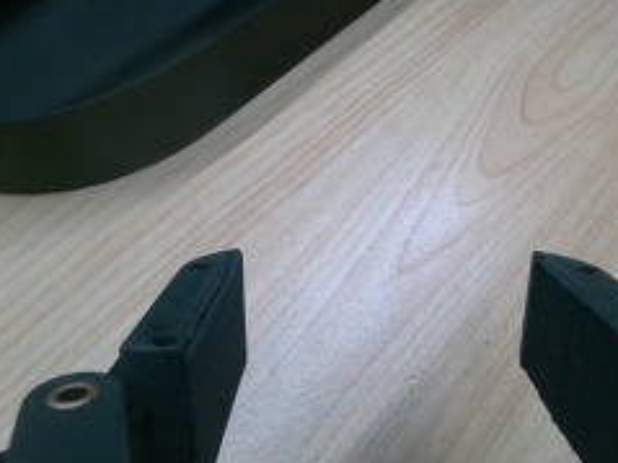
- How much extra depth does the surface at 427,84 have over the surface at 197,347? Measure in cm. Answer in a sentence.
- Relative to the surface at 197,347, the surface at 427,84 is further back by 13.6 centimetres.
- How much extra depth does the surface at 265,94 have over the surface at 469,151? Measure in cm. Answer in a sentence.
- Relative to the surface at 469,151, the surface at 265,94 is further back by 3.3 centimetres.
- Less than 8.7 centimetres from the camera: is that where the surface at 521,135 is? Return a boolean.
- false
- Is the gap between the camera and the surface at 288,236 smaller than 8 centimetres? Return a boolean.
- false
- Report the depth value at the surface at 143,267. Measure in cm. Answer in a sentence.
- From where the picture was taken, the surface at 143,267 is about 17.1 centimetres away.
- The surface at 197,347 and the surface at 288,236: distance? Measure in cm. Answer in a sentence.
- The segment joining the surface at 197,347 and the surface at 288,236 has a length of 9.9 centimetres.
